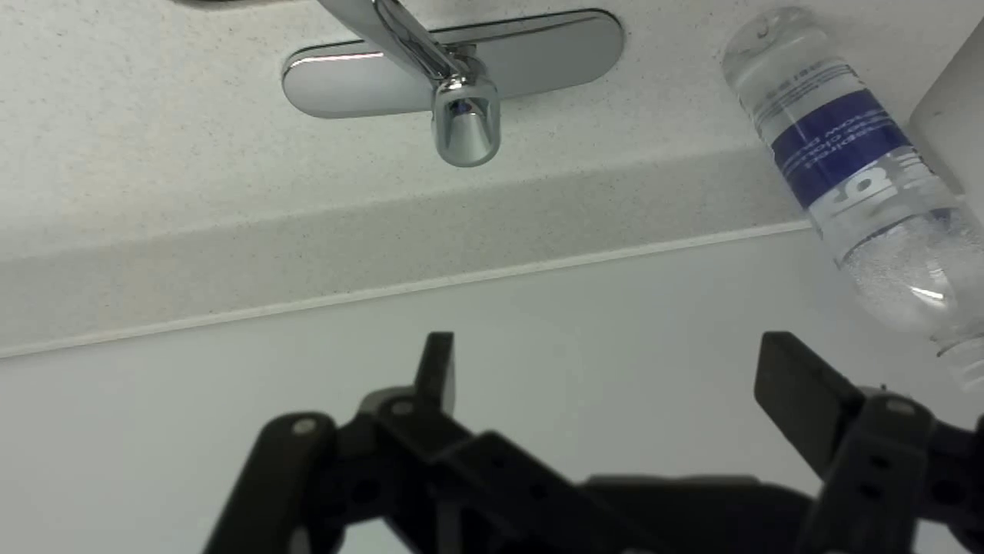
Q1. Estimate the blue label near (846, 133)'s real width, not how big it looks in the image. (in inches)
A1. Close to 2.1 inches.

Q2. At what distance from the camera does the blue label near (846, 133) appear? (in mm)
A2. Looks like 387 millimeters.

